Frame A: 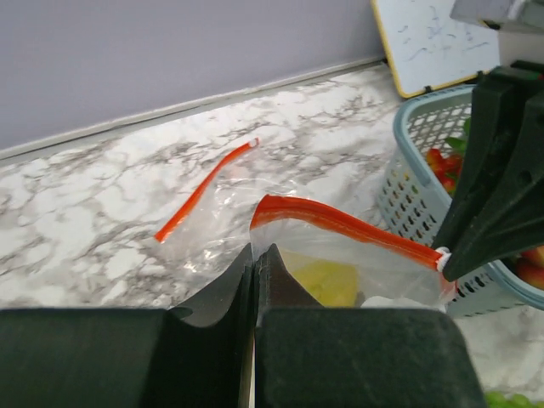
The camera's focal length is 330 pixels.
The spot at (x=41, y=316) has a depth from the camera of 0.033 metres.
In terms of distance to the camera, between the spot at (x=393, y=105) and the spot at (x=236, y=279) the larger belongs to the spot at (x=393, y=105).
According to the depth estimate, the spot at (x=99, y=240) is 0.497 metres from the camera.
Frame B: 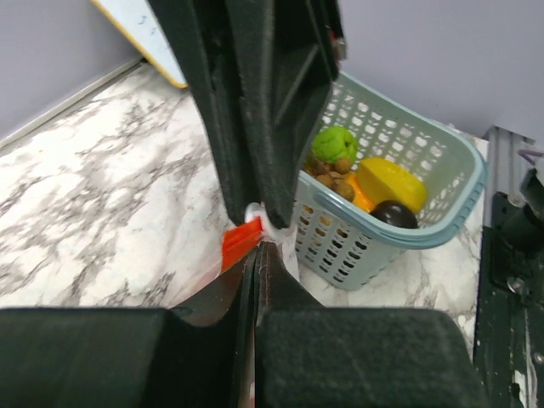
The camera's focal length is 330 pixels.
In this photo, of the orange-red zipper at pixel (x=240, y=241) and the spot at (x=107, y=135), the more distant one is the spot at (x=107, y=135).
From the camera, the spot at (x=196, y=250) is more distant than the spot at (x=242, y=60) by 0.331 metres.
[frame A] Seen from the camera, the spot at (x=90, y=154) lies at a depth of 0.579 metres.
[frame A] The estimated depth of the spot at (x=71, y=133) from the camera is 0.599 metres.
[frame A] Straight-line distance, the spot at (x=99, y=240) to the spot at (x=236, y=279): 0.472 metres.
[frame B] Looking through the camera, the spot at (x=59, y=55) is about 0.548 metres away.
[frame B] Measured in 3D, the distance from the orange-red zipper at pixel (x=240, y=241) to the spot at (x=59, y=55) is 0.614 metres.
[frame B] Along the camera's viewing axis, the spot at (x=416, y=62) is 0.680 metres out.
